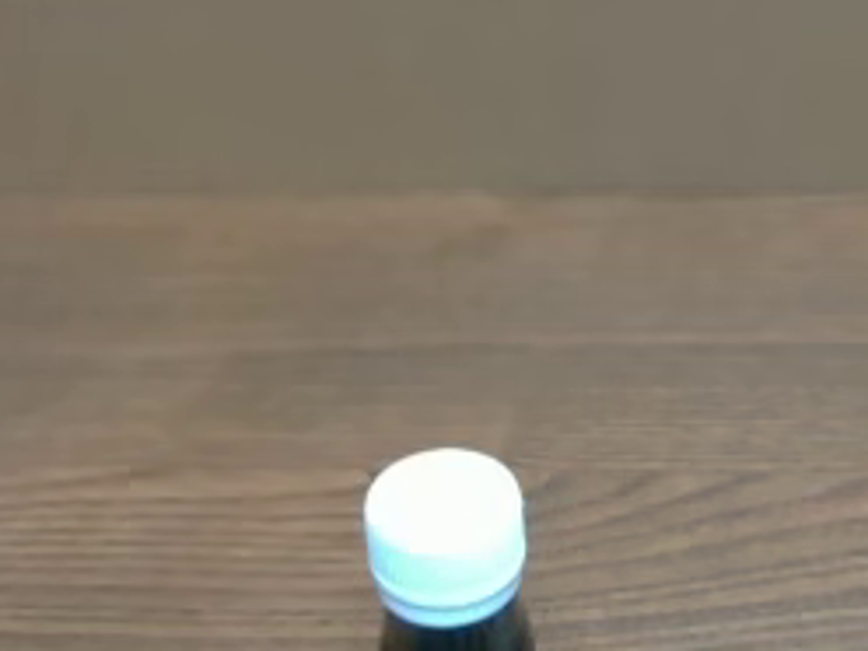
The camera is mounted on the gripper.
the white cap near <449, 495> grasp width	2.8 centimetres.
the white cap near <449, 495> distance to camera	21.5 centimetres.
